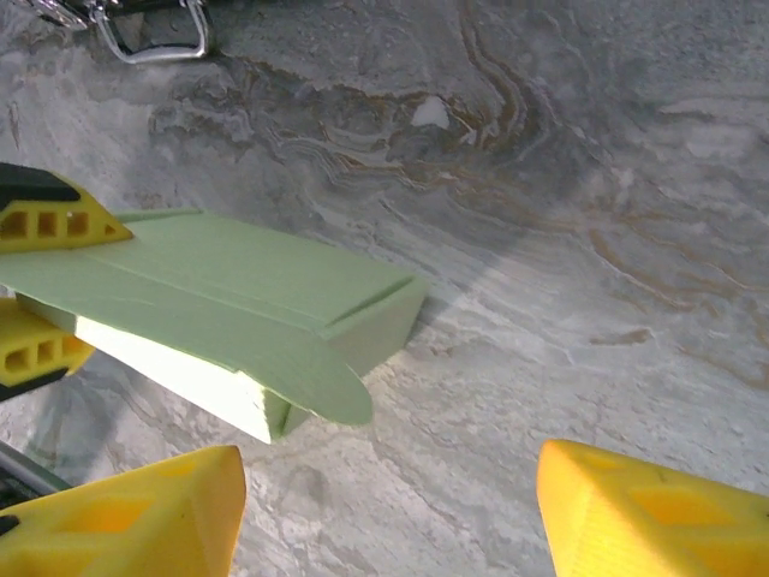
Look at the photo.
From the camera's view, which side of the metal clip at (150,36), right or left, is nearer to the gripper?
[A] left
[B] right
Answer: B
Suppose the lens faces north horizontally: is the box at (228,301) more to the west or east of the image centre?
[A] west
[B] east
Answer: A
If the robot shifts sideways to the camera's left, does it go away from or toward the metal clip at (150,36)?
[A] toward
[B] away from
Answer: A
